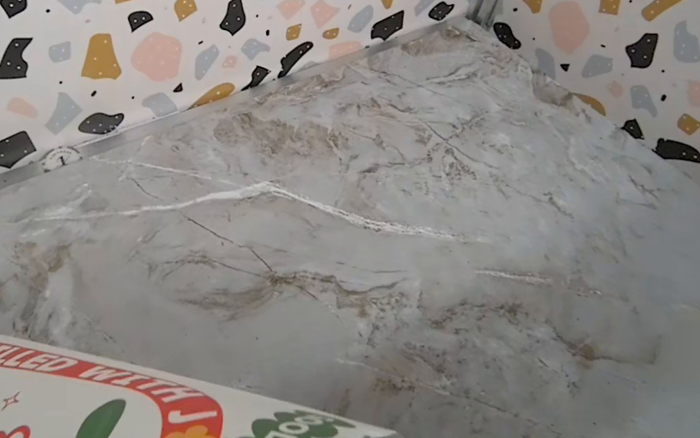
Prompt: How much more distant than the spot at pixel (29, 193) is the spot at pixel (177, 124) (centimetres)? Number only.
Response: 10.5

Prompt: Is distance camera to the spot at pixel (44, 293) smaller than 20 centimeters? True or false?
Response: False.

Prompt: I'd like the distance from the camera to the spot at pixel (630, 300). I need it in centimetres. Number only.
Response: 58.0

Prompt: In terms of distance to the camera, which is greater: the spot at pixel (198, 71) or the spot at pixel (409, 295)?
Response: spot at pixel (198, 71)

